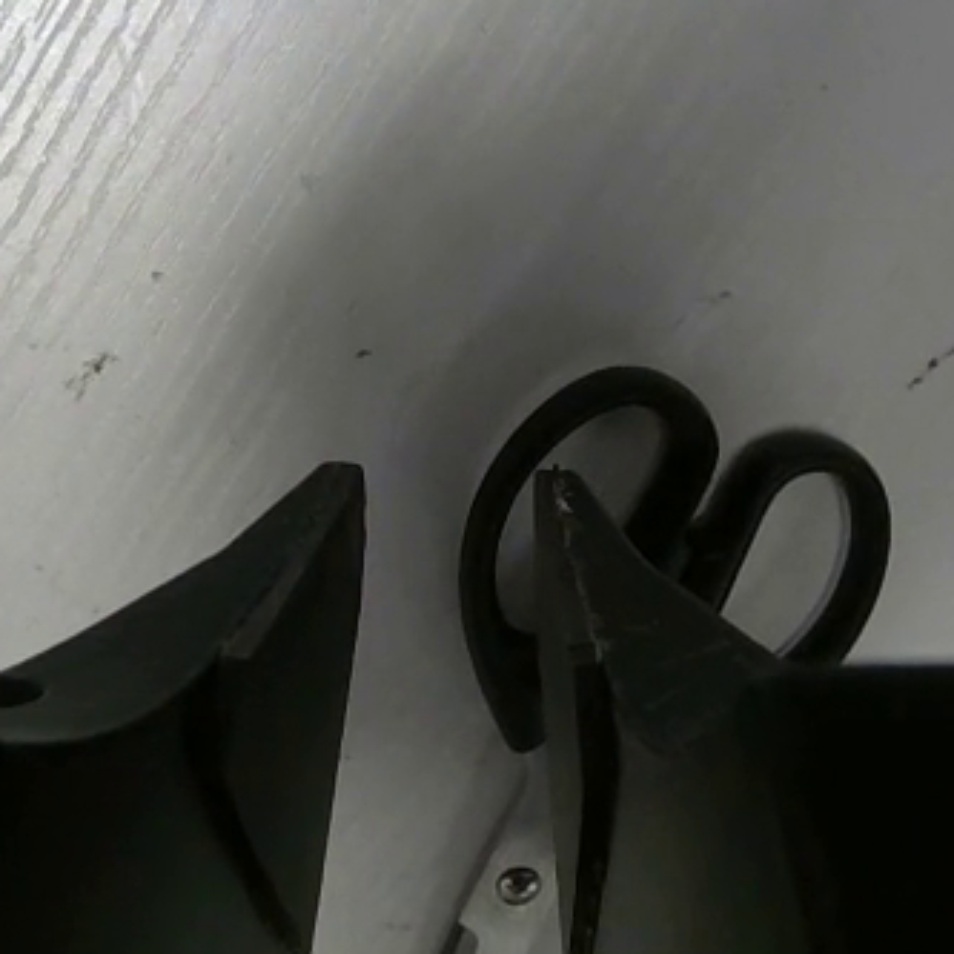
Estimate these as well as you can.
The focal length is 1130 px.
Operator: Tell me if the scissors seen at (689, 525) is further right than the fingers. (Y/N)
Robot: Y.
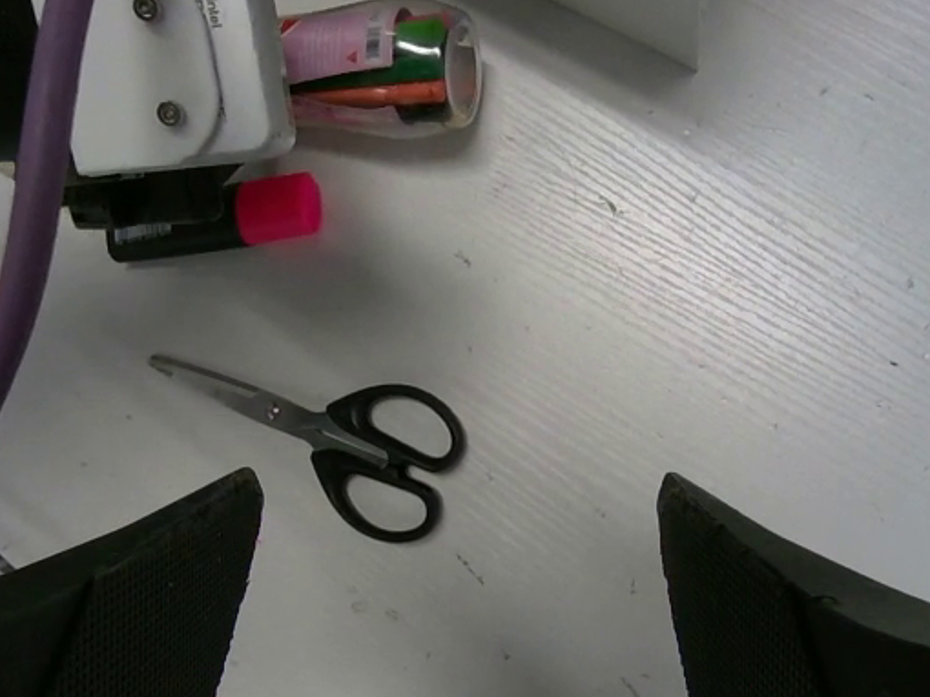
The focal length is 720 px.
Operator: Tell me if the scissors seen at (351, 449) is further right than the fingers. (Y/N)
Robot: N.
